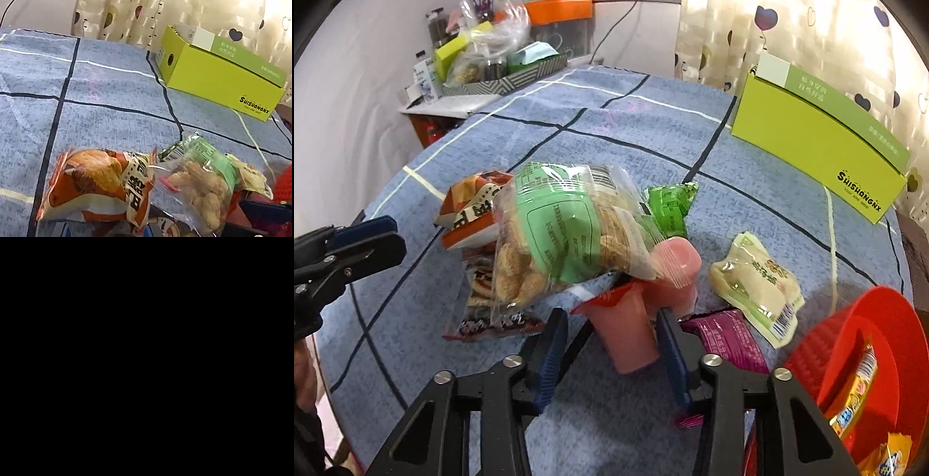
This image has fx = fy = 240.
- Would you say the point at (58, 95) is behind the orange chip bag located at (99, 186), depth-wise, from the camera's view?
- Yep
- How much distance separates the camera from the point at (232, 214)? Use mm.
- 195 mm
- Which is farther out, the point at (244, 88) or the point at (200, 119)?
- The point at (244, 88)
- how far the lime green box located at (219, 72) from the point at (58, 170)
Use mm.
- 372 mm
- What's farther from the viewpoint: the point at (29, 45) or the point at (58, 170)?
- The point at (29, 45)
